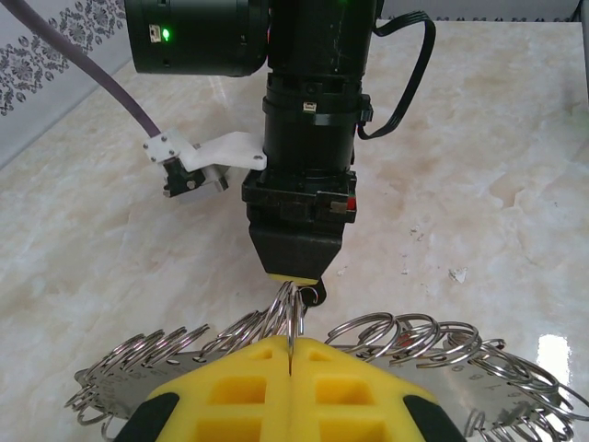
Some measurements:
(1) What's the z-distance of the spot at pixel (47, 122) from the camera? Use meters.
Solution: 0.577 meters
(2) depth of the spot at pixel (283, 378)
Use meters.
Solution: 0.070 meters
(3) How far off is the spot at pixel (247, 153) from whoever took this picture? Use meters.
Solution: 0.223 meters
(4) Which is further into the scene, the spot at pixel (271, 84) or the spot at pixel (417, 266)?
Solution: The spot at pixel (417, 266)
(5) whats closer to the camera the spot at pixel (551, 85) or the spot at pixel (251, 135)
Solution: The spot at pixel (251, 135)
